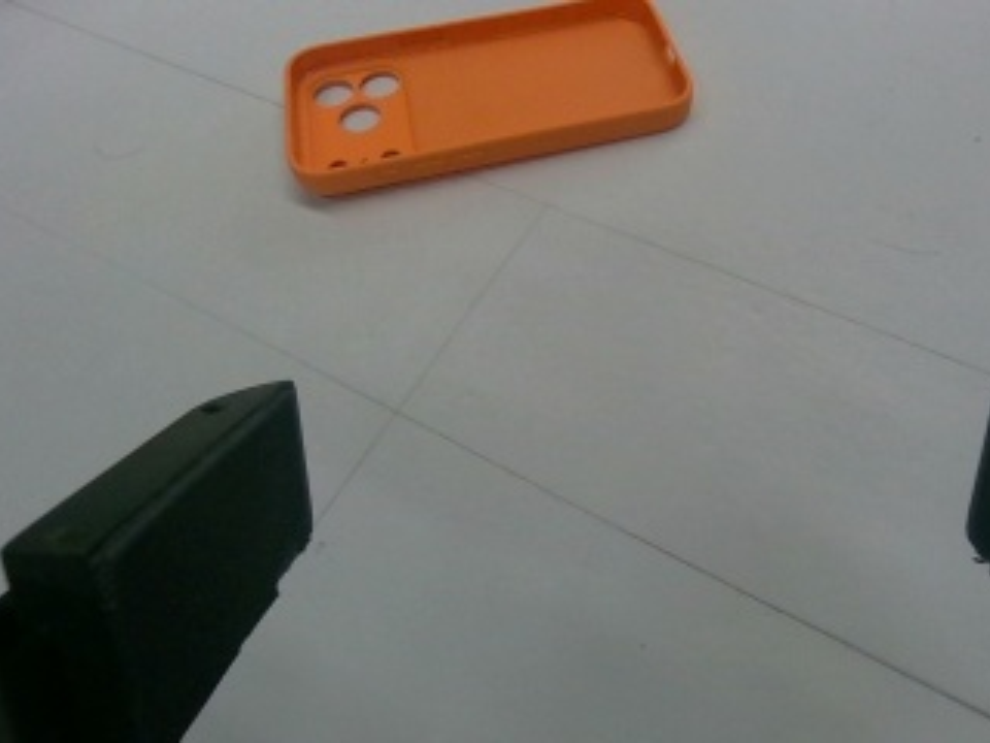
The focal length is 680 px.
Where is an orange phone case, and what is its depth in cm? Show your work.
Pixel: (428, 100)
Edges: (289, 127), (675, 52)
Size in pixels = sqrt((675 - 289)**2 + (127 - 52)**2) = 393 px
Physical size ~ 15.8 cm
Distance = focal length * physical size / size in pixels = 680 * 15.8 / 393 = 27.3 cm
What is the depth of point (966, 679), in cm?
16.5
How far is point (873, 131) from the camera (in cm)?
25.2
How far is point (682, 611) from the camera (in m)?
0.18
